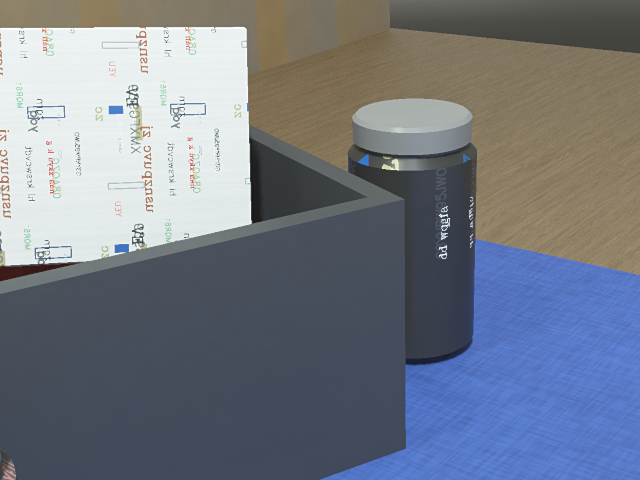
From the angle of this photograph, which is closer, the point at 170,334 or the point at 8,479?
the point at 8,479

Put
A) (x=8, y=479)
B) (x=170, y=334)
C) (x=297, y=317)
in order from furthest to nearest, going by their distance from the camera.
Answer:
(x=297, y=317) → (x=170, y=334) → (x=8, y=479)

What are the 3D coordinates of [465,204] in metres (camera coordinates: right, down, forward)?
(0.072, -0.018, 0.549)

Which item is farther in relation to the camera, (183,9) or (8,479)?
(183,9)

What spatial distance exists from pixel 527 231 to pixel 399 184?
2397mm

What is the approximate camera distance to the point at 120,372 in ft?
1.354

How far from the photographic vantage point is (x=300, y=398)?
0.460 meters

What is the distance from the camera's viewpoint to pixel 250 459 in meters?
0.456

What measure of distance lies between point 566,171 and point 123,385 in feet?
9.960

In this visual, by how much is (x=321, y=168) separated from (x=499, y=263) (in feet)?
0.761

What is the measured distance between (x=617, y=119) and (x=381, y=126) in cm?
347.7

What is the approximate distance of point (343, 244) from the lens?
447mm

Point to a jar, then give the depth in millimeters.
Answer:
[437,212], 540 millimeters

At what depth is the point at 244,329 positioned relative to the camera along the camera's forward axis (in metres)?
0.435

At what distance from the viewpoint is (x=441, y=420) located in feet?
1.711

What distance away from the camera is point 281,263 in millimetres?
434

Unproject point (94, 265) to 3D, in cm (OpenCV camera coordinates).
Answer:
(-8.2, 0.9, 40.0)

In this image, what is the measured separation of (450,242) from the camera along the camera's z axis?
549 millimetres
